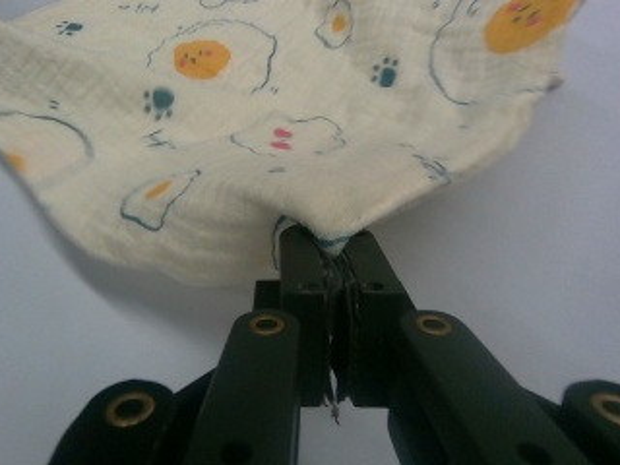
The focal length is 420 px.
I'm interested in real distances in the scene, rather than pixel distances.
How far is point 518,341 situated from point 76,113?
0.224m

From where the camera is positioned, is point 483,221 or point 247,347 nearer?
point 247,347

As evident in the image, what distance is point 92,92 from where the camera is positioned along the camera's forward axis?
209 millimetres

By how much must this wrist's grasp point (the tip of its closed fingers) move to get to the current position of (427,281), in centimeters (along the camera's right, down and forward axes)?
(4.4, 1.3, 5.9)

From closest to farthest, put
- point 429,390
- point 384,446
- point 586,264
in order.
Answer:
point 429,390
point 384,446
point 586,264

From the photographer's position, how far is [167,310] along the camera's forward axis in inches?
6.49

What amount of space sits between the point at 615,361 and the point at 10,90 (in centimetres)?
29.4

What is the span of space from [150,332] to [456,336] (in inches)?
4.95

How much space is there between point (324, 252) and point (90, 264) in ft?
0.412

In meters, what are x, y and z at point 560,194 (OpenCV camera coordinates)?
(0.112, -0.017, 0.193)

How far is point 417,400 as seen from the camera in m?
0.066

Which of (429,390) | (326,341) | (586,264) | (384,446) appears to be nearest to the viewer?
(429,390)

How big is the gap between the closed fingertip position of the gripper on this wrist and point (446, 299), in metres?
0.077

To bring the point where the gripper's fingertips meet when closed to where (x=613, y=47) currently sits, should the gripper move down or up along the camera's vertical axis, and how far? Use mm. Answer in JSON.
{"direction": "up", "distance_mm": 111}

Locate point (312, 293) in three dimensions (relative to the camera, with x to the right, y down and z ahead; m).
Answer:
(0.000, 0.011, 0.079)

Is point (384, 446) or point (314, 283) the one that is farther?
point (384, 446)

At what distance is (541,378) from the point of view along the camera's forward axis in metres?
0.152

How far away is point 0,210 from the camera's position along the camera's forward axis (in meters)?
0.193

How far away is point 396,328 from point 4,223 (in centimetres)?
19.6

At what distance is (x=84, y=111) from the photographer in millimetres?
207

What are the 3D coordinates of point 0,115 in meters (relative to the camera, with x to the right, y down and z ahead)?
(-0.158, -0.060, 0.205)

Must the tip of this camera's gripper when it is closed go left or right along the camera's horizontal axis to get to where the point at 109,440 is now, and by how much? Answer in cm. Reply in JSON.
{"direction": "left", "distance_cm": 2.7}

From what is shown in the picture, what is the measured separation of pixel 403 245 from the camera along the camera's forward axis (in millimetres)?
180

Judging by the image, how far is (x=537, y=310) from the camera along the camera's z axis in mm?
165

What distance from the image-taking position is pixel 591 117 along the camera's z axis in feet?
0.716

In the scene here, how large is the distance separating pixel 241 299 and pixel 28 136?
0.138 metres
